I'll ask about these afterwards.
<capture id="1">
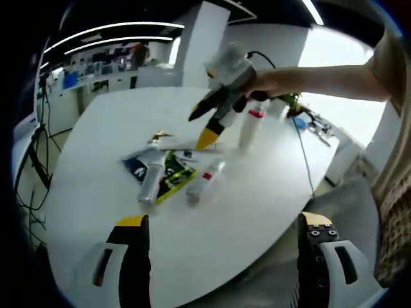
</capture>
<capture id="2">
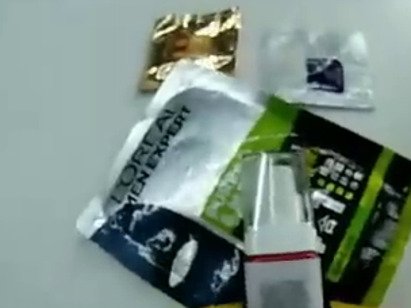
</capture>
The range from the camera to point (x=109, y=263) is fourteen centimetres.
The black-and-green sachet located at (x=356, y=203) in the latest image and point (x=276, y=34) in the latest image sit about twelve centimetres from each other.
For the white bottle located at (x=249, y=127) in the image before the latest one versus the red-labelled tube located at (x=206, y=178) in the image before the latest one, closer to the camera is the red-labelled tube.
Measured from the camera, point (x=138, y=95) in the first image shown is sixty-eight centimetres away.
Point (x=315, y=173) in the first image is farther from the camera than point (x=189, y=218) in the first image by twenty-one centimetres.
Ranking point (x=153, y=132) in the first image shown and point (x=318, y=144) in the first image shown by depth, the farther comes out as point (x=318, y=144) in the first image shown.
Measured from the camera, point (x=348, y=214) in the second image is twelve centimetres away.
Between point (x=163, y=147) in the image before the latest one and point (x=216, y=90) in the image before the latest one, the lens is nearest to point (x=216, y=90) in the image before the latest one.
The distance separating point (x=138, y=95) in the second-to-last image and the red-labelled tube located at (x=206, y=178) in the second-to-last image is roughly seventy-six centimetres.
